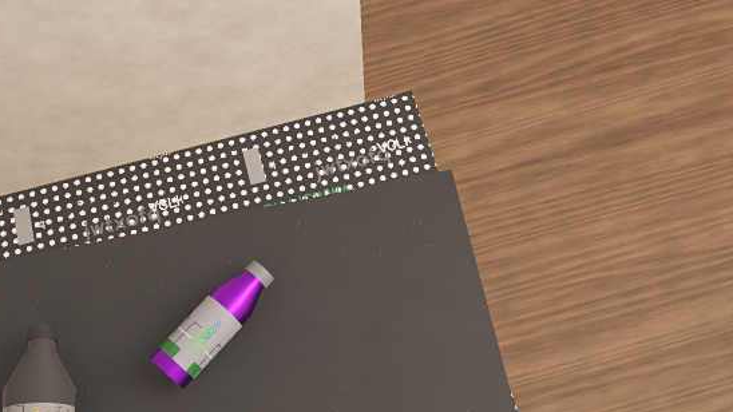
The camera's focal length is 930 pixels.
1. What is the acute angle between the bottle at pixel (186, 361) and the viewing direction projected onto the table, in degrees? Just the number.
44
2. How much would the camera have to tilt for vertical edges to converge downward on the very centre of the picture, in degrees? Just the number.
22
